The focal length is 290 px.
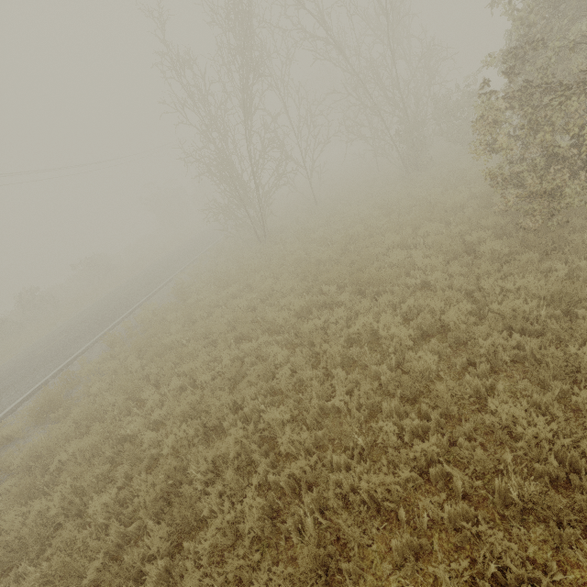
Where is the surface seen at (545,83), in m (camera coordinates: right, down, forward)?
(5.20, -4.35, 6.06)

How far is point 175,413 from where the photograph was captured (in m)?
6.28

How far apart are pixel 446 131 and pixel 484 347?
17.2 meters

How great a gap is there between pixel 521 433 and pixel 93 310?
2144 centimetres

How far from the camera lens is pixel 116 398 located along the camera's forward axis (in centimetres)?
812

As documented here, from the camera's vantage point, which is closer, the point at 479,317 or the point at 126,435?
the point at 479,317

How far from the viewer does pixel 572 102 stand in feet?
19.4

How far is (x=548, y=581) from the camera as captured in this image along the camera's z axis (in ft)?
8.34

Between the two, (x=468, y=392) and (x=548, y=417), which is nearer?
(x=548, y=417)

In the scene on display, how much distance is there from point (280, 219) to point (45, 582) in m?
19.1

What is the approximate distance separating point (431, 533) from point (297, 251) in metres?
10.9

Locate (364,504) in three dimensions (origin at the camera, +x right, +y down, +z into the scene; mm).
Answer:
(903, 2687, 3730)

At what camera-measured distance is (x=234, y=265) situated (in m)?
15.6

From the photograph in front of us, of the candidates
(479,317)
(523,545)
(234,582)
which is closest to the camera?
(523,545)

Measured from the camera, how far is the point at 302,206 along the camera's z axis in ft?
72.5

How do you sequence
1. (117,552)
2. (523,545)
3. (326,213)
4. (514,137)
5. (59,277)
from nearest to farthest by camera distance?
1. (523,545)
2. (117,552)
3. (514,137)
4. (326,213)
5. (59,277)

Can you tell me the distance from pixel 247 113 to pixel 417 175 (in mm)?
10611

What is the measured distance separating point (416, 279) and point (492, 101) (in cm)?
432

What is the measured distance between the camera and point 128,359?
31.3ft

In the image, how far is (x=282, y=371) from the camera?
6605 millimetres

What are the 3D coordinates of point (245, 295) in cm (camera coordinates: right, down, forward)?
(-187, 9, 1138)

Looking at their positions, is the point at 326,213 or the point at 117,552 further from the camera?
the point at 326,213
